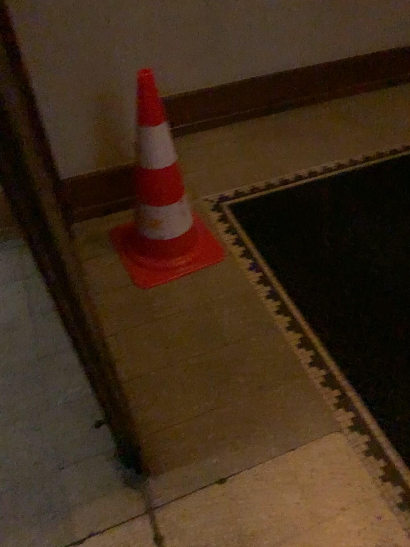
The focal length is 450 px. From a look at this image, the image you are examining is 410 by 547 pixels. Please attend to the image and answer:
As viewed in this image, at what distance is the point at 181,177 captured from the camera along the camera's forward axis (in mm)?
2223

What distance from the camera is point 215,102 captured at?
247cm

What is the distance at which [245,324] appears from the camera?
5.42 ft

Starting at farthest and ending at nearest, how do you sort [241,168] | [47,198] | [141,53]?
1. [241,168]
2. [141,53]
3. [47,198]

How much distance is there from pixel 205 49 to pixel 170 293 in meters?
1.29

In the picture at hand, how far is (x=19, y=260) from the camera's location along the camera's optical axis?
1.88 meters

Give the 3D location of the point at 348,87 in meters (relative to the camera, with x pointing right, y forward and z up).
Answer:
(0.87, 2.72, 1.09)

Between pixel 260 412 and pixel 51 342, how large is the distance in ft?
2.52

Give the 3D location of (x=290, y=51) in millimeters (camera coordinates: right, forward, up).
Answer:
(469, 2451, 1175)

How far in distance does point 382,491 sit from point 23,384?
115 centimetres

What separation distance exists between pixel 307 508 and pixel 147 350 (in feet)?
2.30

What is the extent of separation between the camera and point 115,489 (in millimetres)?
1278

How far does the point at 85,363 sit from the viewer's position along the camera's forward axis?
2.70 feet

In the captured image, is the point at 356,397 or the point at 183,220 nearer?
the point at 356,397

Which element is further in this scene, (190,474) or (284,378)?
(284,378)

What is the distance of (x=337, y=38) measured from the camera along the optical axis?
8.23ft

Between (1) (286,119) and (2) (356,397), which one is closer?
(2) (356,397)

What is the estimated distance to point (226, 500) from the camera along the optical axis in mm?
1257

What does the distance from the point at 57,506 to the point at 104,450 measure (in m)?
0.19

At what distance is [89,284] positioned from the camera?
1763 mm

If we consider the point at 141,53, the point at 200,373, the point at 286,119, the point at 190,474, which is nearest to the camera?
the point at 190,474

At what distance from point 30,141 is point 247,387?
46.1 inches

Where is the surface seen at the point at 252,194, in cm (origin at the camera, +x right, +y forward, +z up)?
(23, 216, 35)
